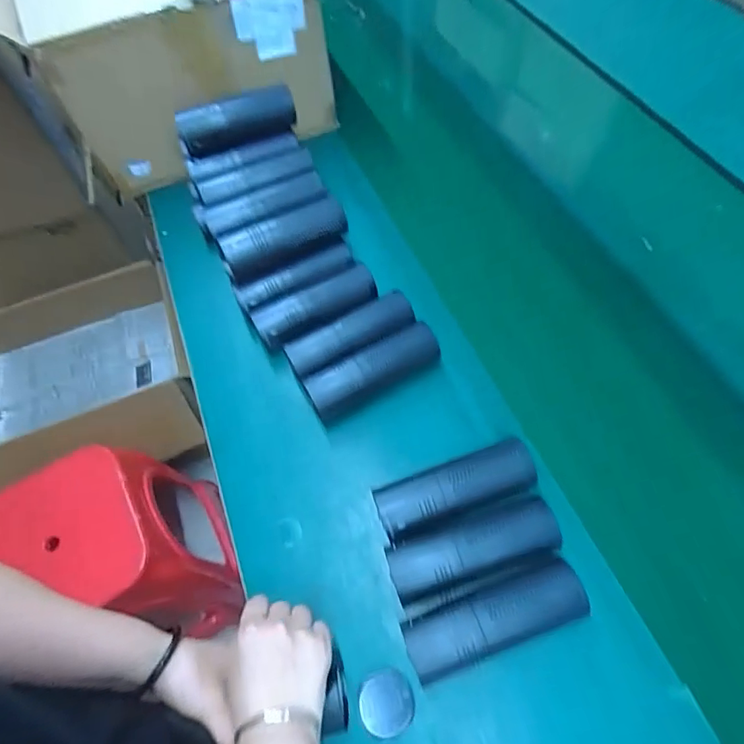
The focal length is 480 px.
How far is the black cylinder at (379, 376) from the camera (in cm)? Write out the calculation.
Edge pixels: (311, 404), (437, 340)
Real size ≈ 17.1 cm
Apparent size = √((437 - 311)² + (404 - 340)²) = 141 px
Distance = focal length · real size / apparent size = 480 · 17.1 / 141 = 58.2 cm
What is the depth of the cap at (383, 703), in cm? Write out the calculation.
Edge pixels: (386, 667), (386, 739)
Real size ≈ 6.5 cm
Apparent size = 739 - 667 = 72 px
Distance = focal length · real size / apparent size = 480 · 6.5 / 72 = 43.3 cm
